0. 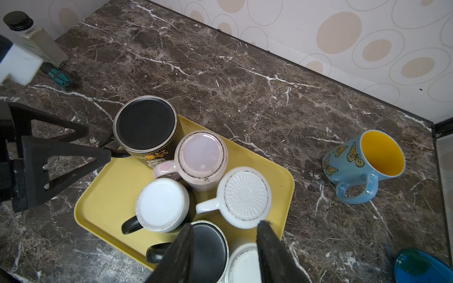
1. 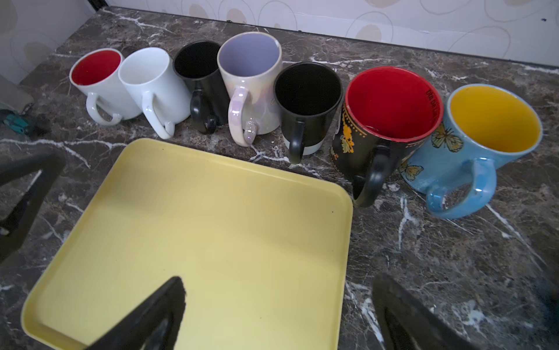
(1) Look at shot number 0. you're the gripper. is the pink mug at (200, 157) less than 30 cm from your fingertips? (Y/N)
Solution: Y
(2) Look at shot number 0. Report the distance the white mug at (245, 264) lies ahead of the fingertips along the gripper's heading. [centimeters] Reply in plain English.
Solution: About 6.5 cm.
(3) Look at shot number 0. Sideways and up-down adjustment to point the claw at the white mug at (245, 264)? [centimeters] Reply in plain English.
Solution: Go 2.9 cm to the right and 16.4 cm down.
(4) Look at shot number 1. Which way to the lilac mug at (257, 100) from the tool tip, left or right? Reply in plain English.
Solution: Should be left.
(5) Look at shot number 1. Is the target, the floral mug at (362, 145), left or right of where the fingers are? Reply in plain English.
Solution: The floral mug at (362, 145)? right.
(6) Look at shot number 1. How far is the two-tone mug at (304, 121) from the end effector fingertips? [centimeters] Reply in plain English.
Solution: It measures 18.0 cm.
